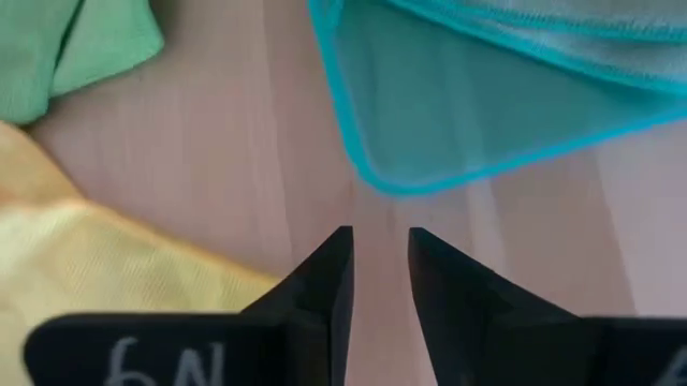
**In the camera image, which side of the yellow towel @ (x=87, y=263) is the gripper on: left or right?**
Right

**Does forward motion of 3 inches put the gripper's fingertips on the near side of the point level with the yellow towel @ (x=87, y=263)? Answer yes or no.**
No

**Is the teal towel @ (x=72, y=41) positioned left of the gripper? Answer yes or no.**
Yes

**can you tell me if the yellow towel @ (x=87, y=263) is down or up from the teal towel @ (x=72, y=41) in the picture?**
Down

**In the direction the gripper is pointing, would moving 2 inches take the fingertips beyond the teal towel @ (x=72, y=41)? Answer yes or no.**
No

